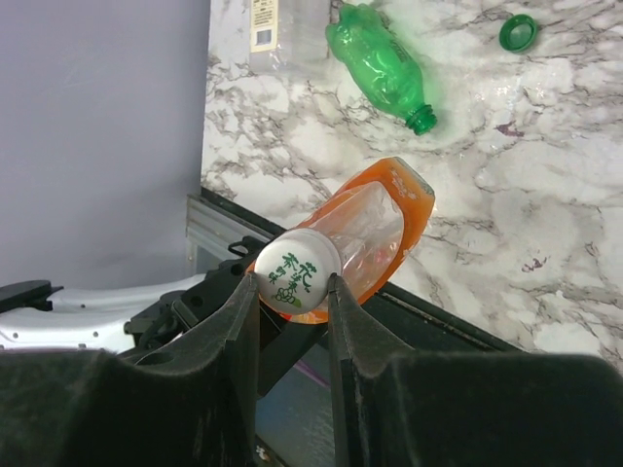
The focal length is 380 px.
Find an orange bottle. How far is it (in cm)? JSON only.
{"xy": [360, 235], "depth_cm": 18.9}
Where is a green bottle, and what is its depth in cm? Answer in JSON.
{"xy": [384, 70], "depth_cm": 38.6}
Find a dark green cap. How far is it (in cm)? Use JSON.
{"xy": [518, 33], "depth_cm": 34.2}
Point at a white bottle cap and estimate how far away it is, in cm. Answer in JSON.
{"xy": [295, 267], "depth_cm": 14.2}
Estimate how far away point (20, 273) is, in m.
0.601
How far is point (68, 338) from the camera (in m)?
0.380
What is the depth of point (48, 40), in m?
0.525
